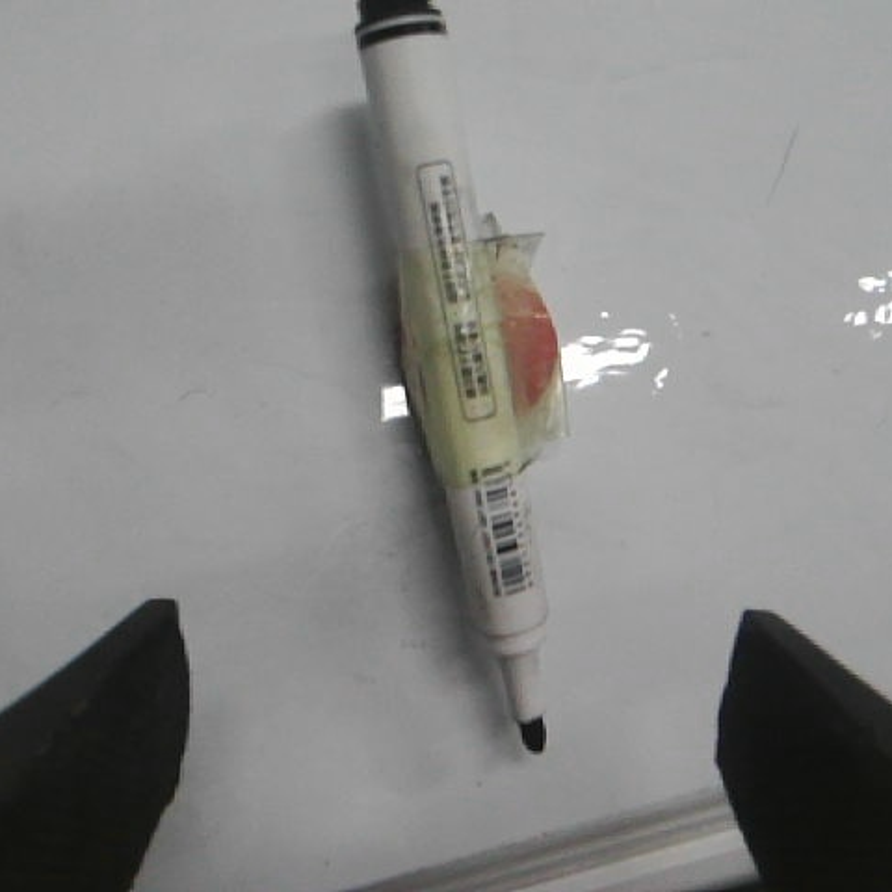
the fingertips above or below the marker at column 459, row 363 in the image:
below
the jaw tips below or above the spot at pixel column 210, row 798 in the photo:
above
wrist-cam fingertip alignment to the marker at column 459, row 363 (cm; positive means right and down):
(+0.1, -2.3)
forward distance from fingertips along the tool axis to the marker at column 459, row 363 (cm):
5.7
